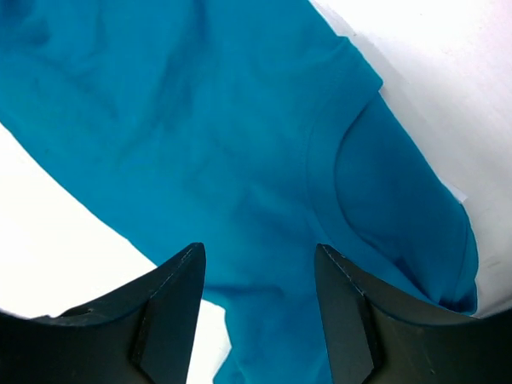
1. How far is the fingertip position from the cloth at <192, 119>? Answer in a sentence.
The straight-line distance between the gripper tips and the cloth at <192, 119> is 3.8 inches.
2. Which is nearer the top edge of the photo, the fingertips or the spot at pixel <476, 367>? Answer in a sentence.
The fingertips are closer to the top edge than the spot at pixel <476, 367>.
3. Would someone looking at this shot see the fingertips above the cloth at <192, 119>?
No.
